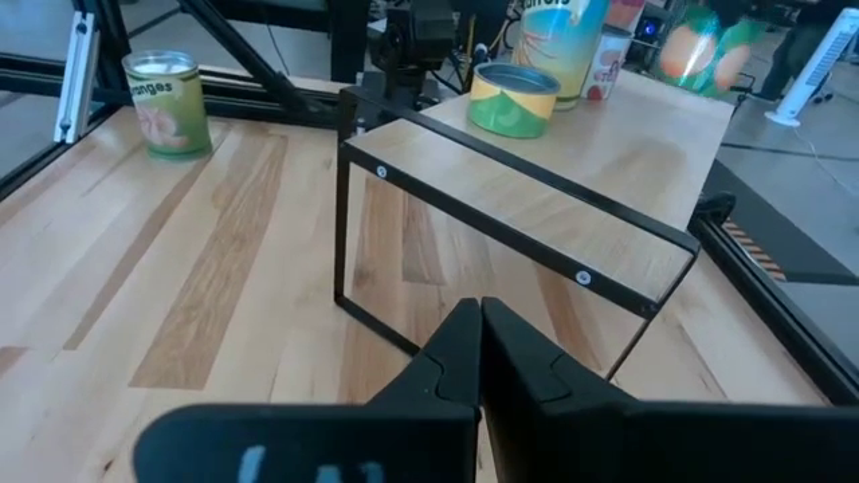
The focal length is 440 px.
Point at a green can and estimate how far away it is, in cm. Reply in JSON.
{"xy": [163, 71], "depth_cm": 43.1}
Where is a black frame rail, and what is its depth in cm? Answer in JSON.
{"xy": [588, 277], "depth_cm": 21.3}
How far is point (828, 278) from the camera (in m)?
1.973
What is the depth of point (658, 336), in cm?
38.8
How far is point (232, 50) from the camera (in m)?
0.548
